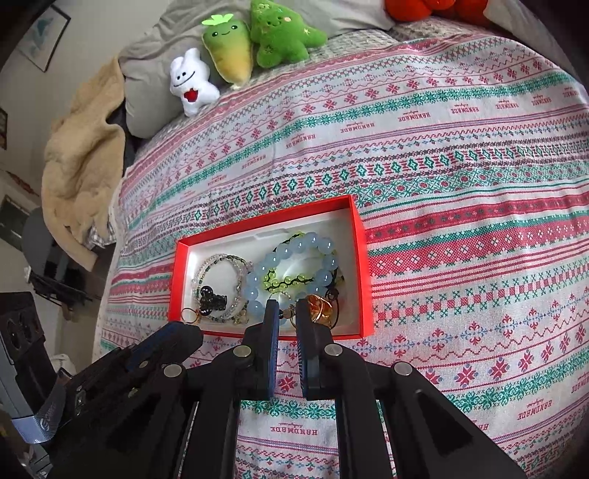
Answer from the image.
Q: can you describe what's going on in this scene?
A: a black gripper is reaching over an open box of jewelry that sits on a cloth with red, green and white patterned bands. a few plush toys are lined up at the far side near a grey cushion. off to the left there's a tan fuzzy cloth or garment draped over something dark.
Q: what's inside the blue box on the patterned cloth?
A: the box is actually red, and it holds some bracelets and other jewelry.
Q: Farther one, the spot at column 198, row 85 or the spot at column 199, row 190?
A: spot at column 198, row 85
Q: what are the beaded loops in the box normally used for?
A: they look like bracelets, which people wear around their wrists as jewelry.
